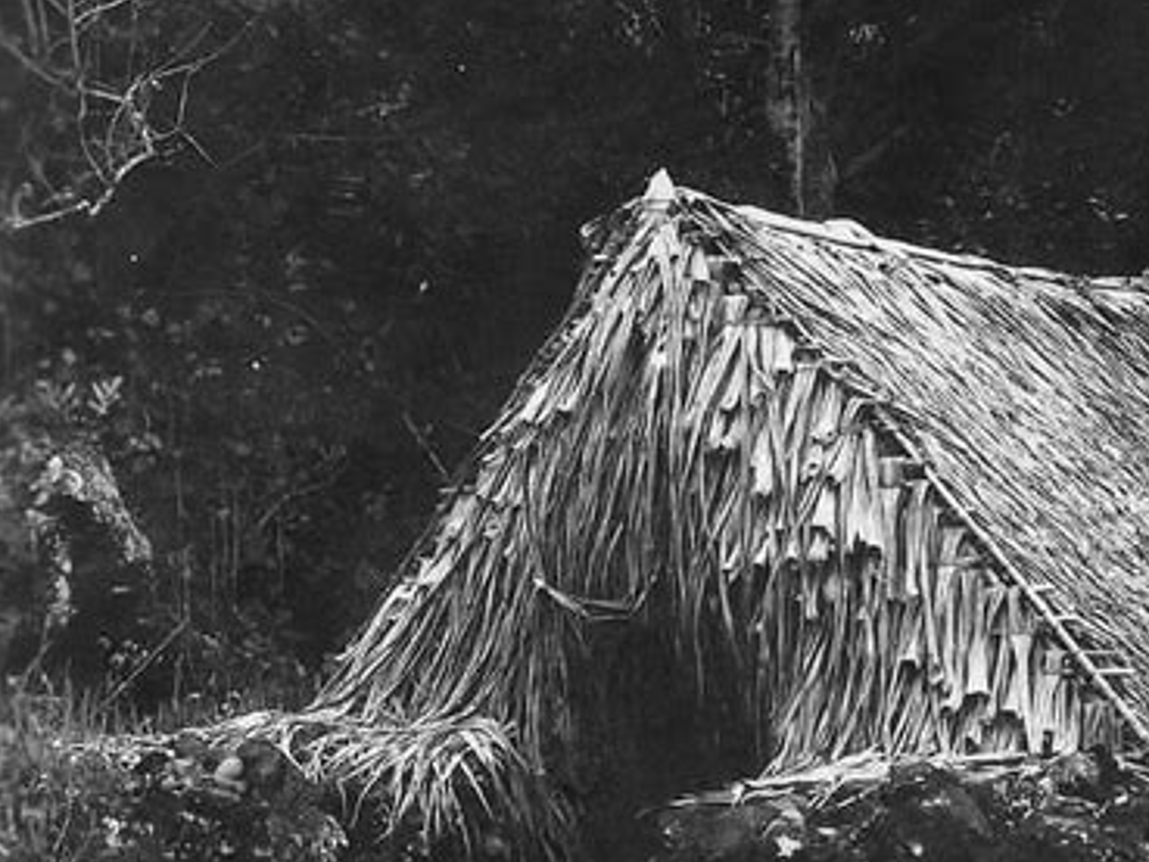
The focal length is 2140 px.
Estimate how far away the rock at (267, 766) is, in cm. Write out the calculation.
Edges: (237, 772), (293, 772)
True size ≈ 15.7 cm
Size in pixels = 293 - 237 = 56 px
Distance from the camera = focal length × true size / size in pixels = 2140 × 15.7 / 56 = 600.0 cm
